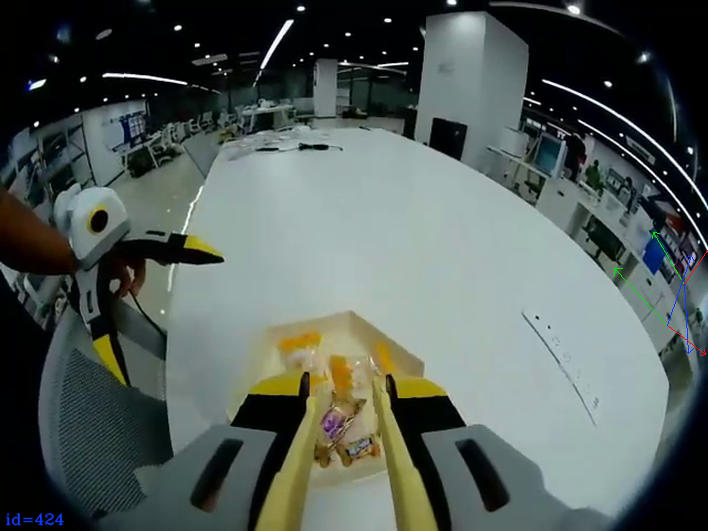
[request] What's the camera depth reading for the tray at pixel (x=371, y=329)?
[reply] 0.279 m
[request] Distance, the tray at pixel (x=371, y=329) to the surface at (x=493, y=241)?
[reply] 0.422 m
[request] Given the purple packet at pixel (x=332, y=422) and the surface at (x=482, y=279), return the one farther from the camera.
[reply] The surface at (x=482, y=279)
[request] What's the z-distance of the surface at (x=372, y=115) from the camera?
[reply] 4.706 m
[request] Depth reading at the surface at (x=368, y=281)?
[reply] 0.380 m
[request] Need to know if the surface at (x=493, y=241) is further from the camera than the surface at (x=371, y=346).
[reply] Yes
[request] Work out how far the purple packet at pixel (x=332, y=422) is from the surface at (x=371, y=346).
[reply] 0.107 m
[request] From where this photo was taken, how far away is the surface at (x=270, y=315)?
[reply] 0.319 m
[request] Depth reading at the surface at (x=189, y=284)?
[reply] 0.347 m
